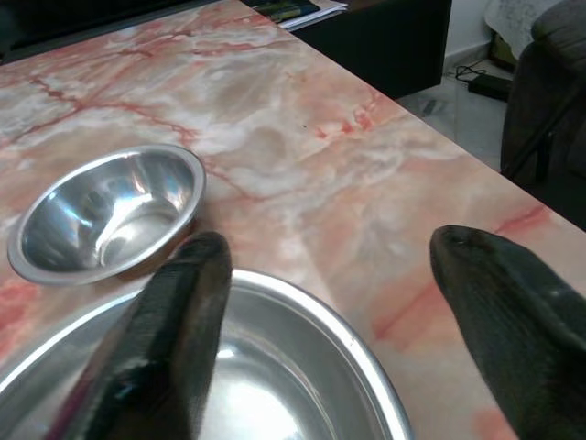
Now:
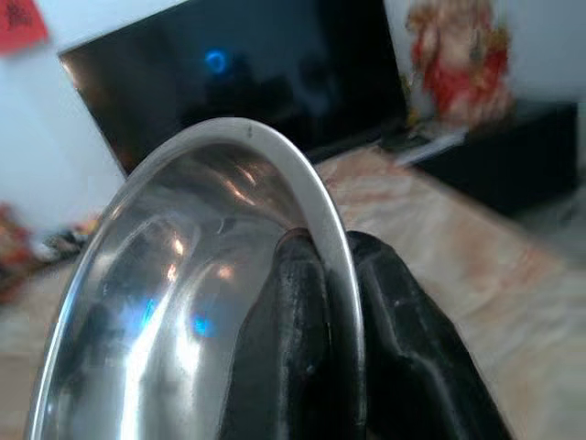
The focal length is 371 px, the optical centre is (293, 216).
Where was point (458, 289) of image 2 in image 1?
[299, 136]
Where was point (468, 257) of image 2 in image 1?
[316, 105]
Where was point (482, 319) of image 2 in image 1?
[317, 164]
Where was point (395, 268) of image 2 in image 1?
on the gripper
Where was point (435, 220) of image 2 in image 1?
[291, 70]
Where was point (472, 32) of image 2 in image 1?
out of view
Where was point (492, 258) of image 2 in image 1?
[340, 106]
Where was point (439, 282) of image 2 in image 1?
[282, 130]
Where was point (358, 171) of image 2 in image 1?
[221, 22]
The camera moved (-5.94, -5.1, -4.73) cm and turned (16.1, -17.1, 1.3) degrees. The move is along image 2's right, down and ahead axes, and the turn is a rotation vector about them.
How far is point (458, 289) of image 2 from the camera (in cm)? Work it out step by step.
Same point in image 1: (299, 136)
Lens distortion: small
Corrected for the turn = (299, 136) rotated by (-16.1, 17.1, -1.3) degrees = (412, 240)
Disparity in y = 240 − 289 = -49 px
Pixels from centre = 240 − 216 = 24 px
Depth = (focal length × move down − pixels from centre × move ahead) / disparity = (371 × (-5.1) − 24 × (-4.73)) / (-49) = (-1892.1 − (-113.52)) / (-49) = -1778.58 / (-49) = 36.3 cm
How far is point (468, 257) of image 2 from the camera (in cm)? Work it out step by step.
Same point in image 1: (316, 105)
Lens distortion: small
Corrected for the turn = (316, 105) rotated by (-16.1, 17.1, -1.3) degrees = (428, 208)
Disparity in y = 208 − 257 = -49 px
Pixels from centre = 208 − 216 = -8 px
Depth = (focal length × move down − pixels from centre × move ahead) / disparity = (371 × (-5.1) − (-8) × (-4.73)) / (-49) = (-1892.1 − 37.84) / (-49) = -1929.94 / (-49) = 39.4 cm
